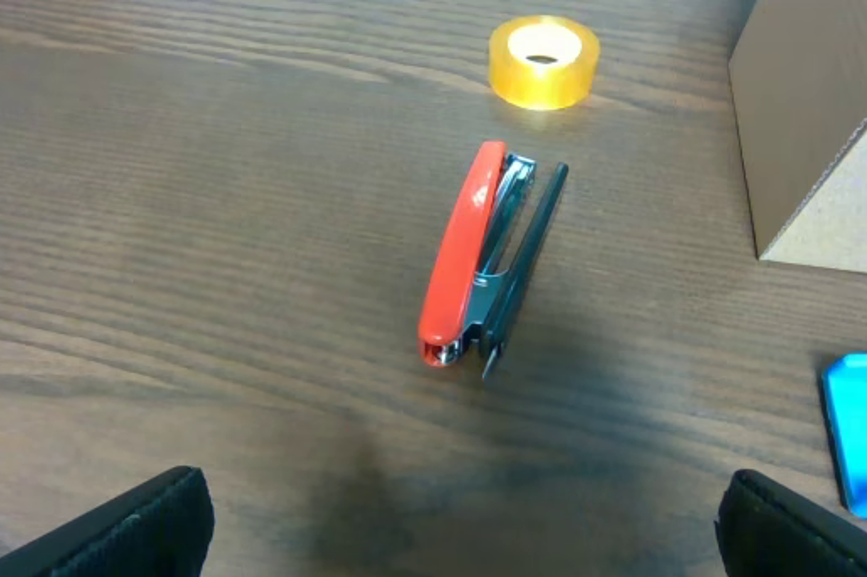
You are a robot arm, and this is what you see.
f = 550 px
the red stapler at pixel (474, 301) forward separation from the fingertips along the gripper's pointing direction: 4 inches
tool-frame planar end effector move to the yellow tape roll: 2 inches right and 3 inches up
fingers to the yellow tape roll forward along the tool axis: 9 inches
